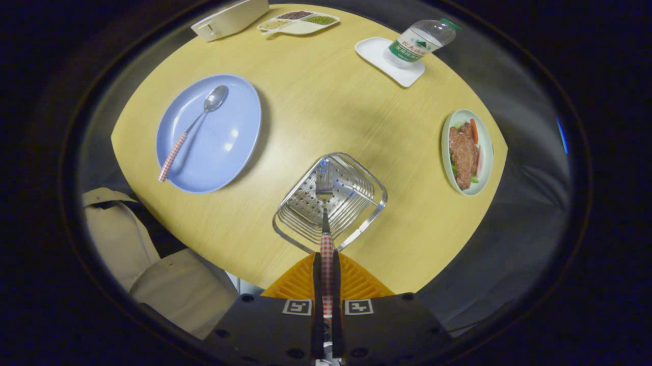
wooden table (x, y): (331, 101)
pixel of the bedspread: not in the image
depth at the spoon: 7 in
blue plate position in the image: (229, 147)
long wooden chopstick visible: false
